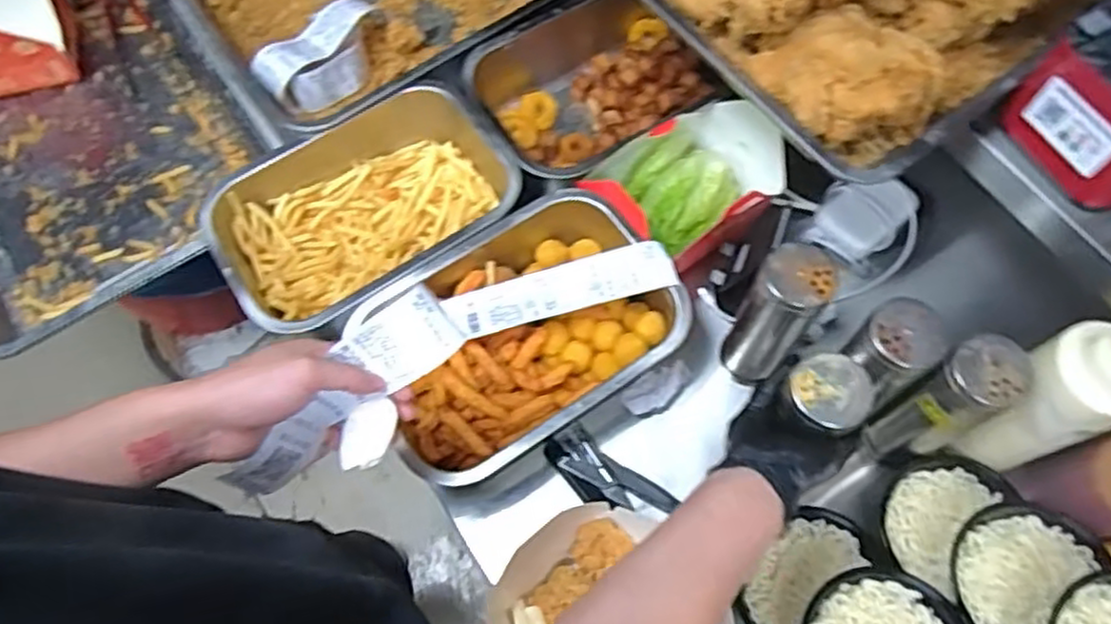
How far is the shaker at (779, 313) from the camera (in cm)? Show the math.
Edge pixels: (823, 249), (725, 368)
True size ≈ 14.7 cm
Size in pixels = √((823 − 725)² + (368 − 249)²) = 154 px
Focal length ≈ 740 px
Depth = focal length × true size / size in pixels = 740 × 14.7 / 154 = 70.6 cm
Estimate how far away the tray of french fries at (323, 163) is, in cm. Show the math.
Edge pixels: (235, 297), (501, 141)
True size ≈ 34.4 cm
Size in pixels = √((501 − 235)² + (297 − 141)²) = 308 px
Depth = focal length × true size / size in pixels = 740 × 34.4 / 308 = 82.6 cm
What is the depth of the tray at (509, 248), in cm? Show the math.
Edge pixels: (409, 464), (687, 290)
True size ≈ 33.1 cm
Size in pixels = √((687 − 409)² + (464 − 290)²) = 328 px
Depth = focal length × true size / size in pixels = 740 × 33.1 / 328 = 74.7 cm
